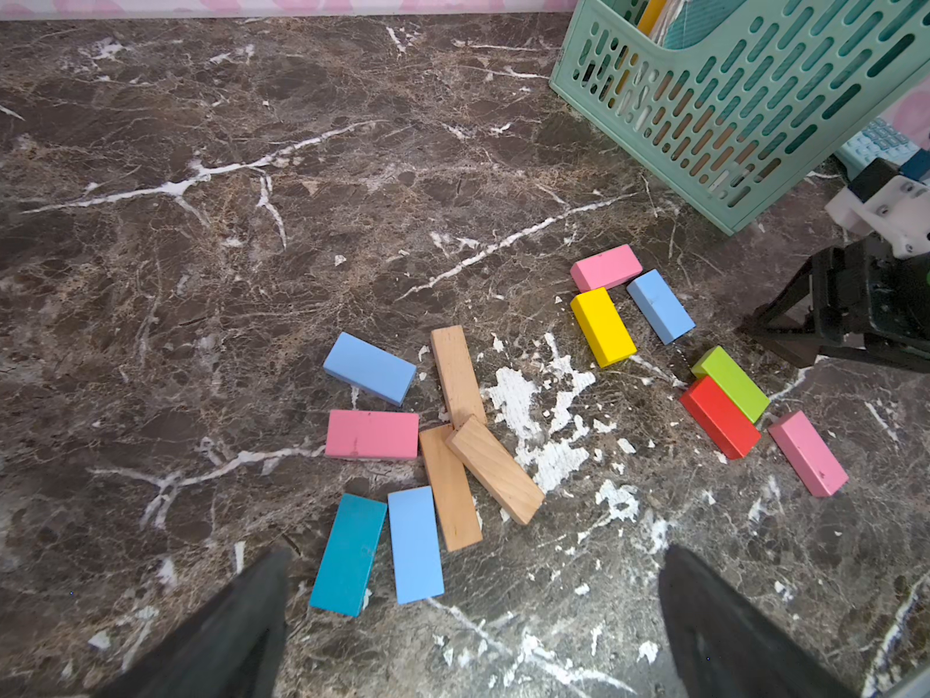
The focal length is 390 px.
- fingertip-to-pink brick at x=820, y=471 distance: 14.3 inches
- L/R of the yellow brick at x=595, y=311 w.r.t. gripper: right
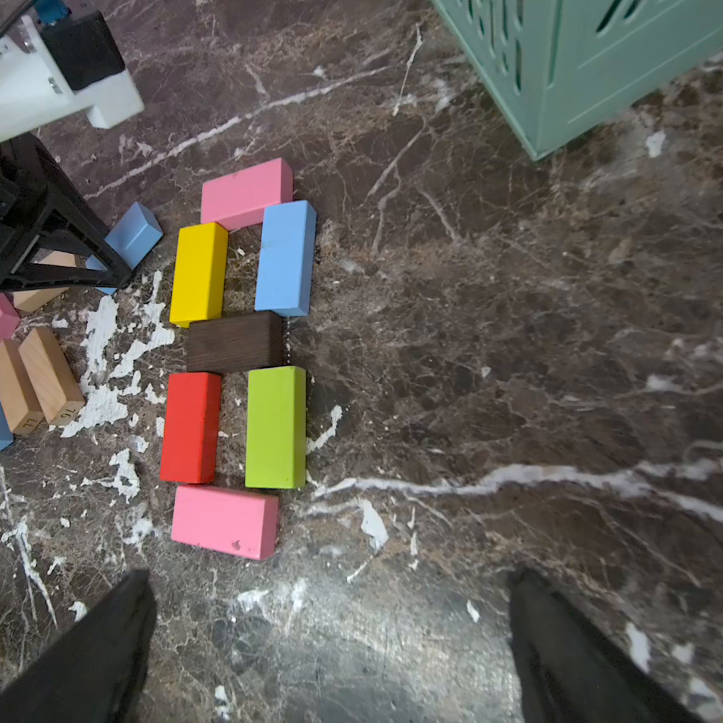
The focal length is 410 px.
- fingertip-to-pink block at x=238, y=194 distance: 8.9 inches
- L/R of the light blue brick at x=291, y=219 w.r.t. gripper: left
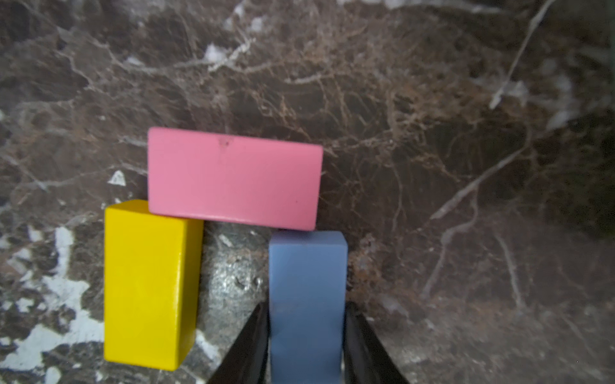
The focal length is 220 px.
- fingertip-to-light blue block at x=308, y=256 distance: 1.3 inches
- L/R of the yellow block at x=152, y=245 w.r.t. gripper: left
